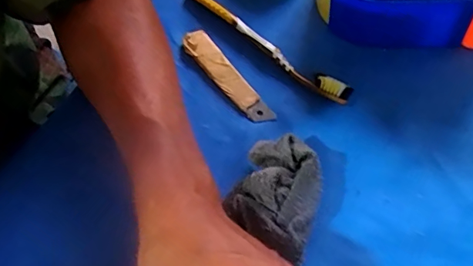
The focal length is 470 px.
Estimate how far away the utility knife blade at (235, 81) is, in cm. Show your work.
Edge pixels: (187, 33), (263, 121)
True size ≈ 9.9 cm
Apparent size = √((263 − 187)² + (121 − 33)²) = 116 px
Distance from the camera = focal length × true size ÷ apparent size = 470 × 9.9 ÷ 116 = 40.1 cm
